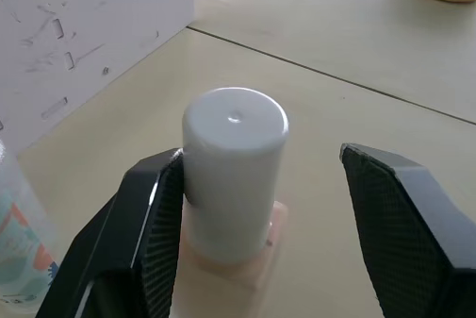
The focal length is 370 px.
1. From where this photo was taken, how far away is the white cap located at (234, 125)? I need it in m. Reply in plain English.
The white cap located at (234, 125) sits 0.087 m from the camera.
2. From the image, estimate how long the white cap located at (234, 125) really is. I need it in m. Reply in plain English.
The length of the white cap located at (234, 125) is about 0.049 m.
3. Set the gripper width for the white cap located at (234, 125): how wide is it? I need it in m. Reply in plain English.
A grasp on the white cap located at (234, 125) requires a jaw opening of about 0.023 m.
